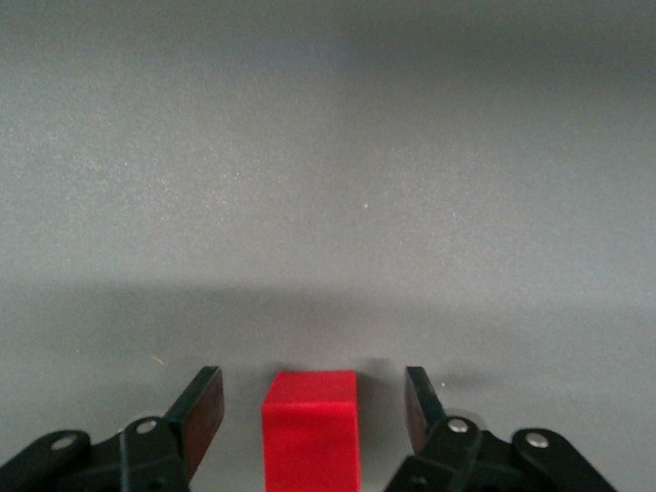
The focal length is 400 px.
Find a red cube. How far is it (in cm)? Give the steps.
Pixel: (311, 429)
Endpoints: (262, 432), (358, 430)
Size in pixels = √((358 − 262)² + (432 − 430)²) = 96 px
Actual size ≈ 3.5 cm
Depth = focal length × actual size / size in pixels = 400 × 3.5 / 96 = 14.6 cm
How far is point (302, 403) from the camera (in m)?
0.15
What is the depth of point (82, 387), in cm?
18.2
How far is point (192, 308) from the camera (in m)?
0.18
